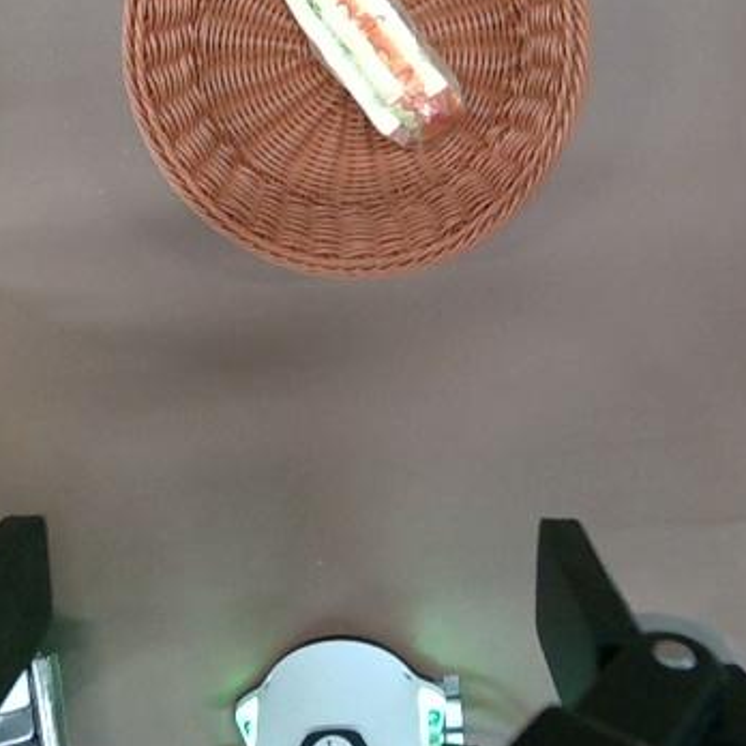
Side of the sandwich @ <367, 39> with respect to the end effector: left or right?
Right
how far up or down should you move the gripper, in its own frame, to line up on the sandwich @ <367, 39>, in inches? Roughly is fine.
5 in up
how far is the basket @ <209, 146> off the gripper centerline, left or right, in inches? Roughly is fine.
4 in to the left
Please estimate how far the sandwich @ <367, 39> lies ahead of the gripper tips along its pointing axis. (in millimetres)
~337 mm
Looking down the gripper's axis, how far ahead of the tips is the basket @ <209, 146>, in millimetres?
~426 mm
